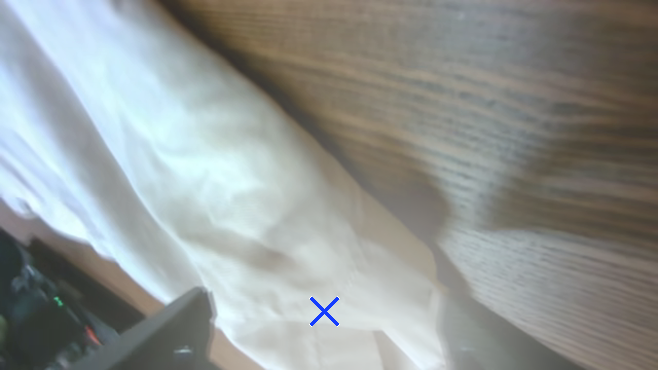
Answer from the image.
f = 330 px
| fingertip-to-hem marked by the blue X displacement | Left by 0.0 centimeters, down by 1.7 centimeters, forward by 1.5 centimeters. |
